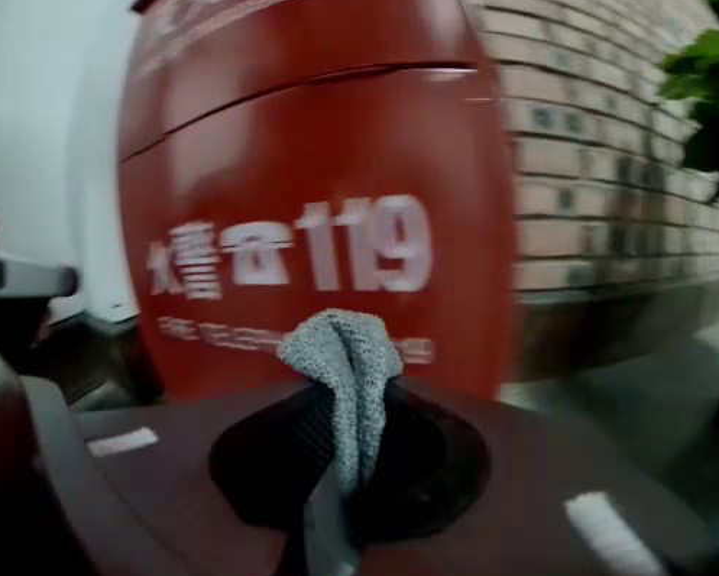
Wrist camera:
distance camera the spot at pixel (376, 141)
9.6 cm.

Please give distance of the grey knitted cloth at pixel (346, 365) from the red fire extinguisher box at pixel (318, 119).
12.6 cm.

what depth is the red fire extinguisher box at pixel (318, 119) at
9.6 cm.

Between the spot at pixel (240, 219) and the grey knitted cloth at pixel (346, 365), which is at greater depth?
The spot at pixel (240, 219).

